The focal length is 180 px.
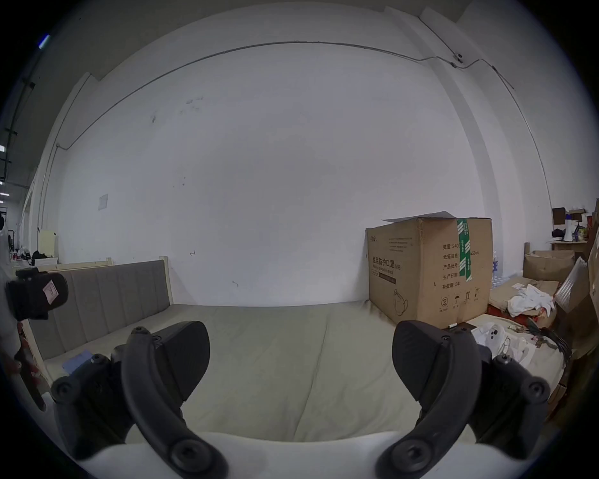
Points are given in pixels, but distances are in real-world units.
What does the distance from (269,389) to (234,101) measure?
74.57 inches

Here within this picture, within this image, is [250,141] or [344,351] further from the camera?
[250,141]

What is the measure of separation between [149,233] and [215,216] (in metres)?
0.68

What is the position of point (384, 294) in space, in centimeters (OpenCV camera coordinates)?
(47.6, 30.6, 91.2)

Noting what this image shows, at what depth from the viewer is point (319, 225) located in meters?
1.21

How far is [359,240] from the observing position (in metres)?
1.20

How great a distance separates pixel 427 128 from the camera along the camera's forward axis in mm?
1212

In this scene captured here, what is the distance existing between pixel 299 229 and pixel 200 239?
0.73 m

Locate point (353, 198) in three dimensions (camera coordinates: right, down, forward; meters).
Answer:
(0.373, -0.285, 1.207)

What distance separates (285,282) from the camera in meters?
1.19

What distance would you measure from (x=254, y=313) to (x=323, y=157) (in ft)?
3.77

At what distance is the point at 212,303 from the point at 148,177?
4.132ft

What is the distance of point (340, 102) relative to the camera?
4.009 feet

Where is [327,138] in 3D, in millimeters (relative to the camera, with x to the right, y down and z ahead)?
(213, -754, 1217)

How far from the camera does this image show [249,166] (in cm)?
121.2

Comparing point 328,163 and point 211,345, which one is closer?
point 211,345

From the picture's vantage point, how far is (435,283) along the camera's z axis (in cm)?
58.0

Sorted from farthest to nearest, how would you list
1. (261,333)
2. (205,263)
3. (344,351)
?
(205,263), (261,333), (344,351)

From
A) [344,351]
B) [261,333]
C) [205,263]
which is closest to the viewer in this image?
[344,351]

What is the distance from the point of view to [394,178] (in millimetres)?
1203

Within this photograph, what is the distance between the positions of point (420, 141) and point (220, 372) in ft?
6.55

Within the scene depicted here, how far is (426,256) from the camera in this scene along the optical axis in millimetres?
585
